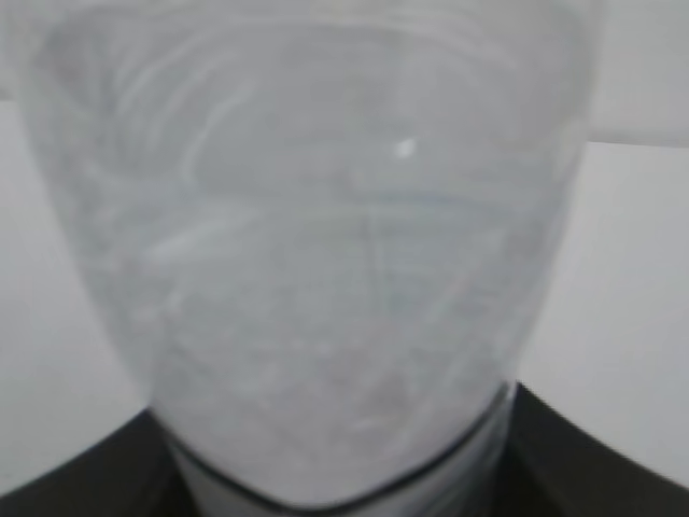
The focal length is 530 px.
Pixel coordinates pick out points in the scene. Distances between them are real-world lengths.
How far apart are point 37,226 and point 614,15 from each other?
0.401 meters

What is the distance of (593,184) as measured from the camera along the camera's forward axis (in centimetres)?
37.3

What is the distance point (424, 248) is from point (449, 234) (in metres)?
0.019

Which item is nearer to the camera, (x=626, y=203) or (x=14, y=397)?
(x=14, y=397)

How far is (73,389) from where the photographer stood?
0.237 metres

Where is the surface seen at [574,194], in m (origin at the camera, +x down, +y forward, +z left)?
(-0.030, 0.362, -0.155)

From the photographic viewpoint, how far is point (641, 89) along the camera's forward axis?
39.6cm

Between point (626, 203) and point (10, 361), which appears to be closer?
point (10, 361)

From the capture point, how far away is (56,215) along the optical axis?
12.92 inches

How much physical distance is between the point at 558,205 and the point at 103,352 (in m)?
0.282

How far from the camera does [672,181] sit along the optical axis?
1.240 ft

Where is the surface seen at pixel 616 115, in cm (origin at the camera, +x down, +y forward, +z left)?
(-9.5, 41.2, -20.9)

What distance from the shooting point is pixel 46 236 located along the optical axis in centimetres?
31.8

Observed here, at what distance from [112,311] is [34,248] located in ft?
0.261

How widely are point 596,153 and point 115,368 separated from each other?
360 millimetres

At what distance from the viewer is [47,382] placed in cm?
23.9

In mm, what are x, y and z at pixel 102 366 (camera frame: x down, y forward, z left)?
(59, 247, 113)

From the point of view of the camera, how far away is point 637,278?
0.300 m

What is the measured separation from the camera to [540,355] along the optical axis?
0.844 ft

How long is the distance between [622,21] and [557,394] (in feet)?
0.888
